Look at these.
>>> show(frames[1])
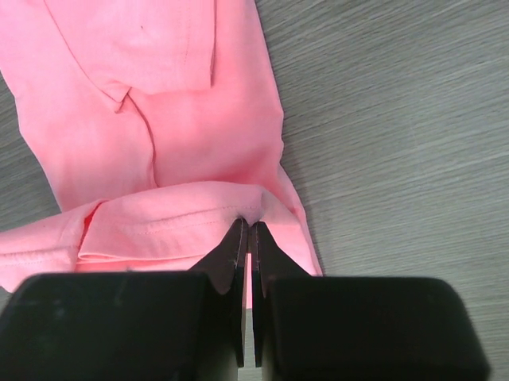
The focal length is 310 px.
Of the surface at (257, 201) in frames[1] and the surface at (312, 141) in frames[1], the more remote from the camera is the surface at (312, 141) in frames[1].
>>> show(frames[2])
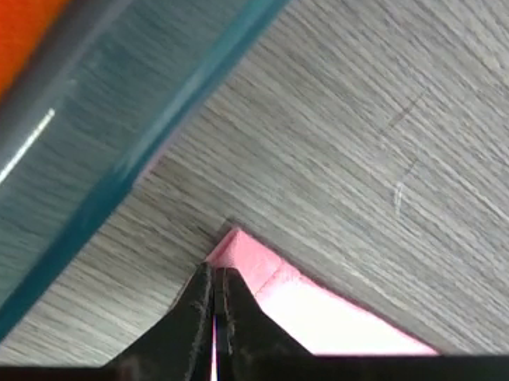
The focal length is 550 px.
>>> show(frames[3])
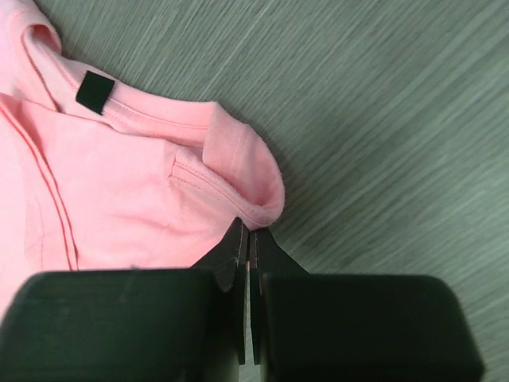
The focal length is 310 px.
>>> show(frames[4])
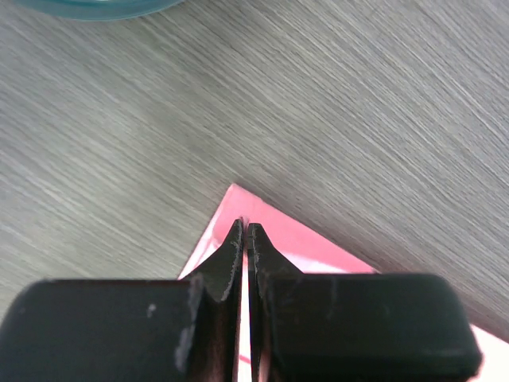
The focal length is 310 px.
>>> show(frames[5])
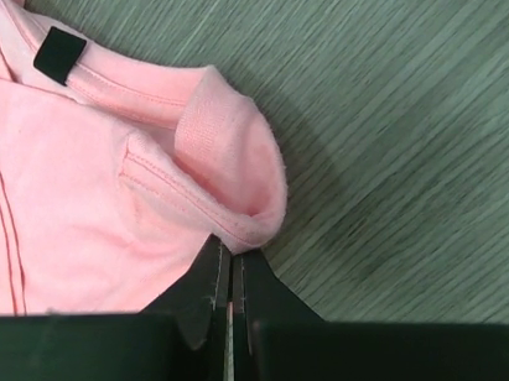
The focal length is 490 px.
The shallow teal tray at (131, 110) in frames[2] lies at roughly 138 millimeters from the camera.
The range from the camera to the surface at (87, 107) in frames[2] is 137 millimeters.
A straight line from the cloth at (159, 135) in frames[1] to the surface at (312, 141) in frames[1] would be 110 millimeters long.
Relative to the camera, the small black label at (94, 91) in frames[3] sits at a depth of 183 millimeters.
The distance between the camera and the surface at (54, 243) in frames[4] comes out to 201 millimeters.
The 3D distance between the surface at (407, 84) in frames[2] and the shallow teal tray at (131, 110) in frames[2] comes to 73 millimeters.
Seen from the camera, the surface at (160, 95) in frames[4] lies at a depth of 200 millimeters.
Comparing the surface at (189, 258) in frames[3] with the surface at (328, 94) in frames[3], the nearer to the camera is the surface at (328, 94) in frames[3].
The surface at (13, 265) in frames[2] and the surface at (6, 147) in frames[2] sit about 31 millimeters from each other.
